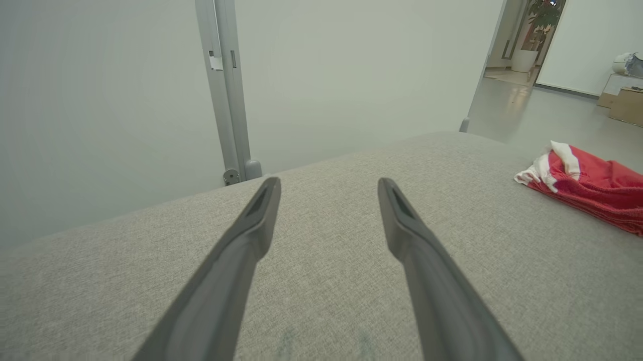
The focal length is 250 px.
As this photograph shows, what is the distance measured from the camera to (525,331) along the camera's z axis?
164 mm

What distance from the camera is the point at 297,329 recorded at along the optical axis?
0.518 ft

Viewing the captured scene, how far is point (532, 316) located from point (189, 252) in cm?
27.4

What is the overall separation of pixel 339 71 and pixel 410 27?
270 mm

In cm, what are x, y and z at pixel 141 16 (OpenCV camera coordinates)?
(-30.0, -26.3, 39.7)

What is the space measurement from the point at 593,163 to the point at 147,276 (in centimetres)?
52.4

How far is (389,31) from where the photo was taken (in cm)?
67.7

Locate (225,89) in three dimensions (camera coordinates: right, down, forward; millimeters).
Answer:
(-205, -180, 524)

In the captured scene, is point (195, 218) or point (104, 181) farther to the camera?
point (104, 181)

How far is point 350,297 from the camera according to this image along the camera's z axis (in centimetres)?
17.8

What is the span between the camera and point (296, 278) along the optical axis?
0.190 metres

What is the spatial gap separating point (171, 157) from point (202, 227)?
0.354 meters

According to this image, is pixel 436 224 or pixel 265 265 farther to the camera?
pixel 436 224

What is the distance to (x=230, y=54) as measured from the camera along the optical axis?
50.2 centimetres

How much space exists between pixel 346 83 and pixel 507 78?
13.235ft

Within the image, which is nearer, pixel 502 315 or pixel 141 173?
pixel 502 315

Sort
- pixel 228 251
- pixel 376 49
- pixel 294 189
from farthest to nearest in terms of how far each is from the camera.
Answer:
pixel 376 49, pixel 294 189, pixel 228 251

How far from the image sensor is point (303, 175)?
34.5cm

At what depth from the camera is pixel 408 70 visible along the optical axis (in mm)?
780

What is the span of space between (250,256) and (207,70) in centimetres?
51.6

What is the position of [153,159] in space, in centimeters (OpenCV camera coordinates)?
(-34.4, -2.8, 50.1)

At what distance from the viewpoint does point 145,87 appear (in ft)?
1.452

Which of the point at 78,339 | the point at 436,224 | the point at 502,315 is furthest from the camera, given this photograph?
the point at 436,224
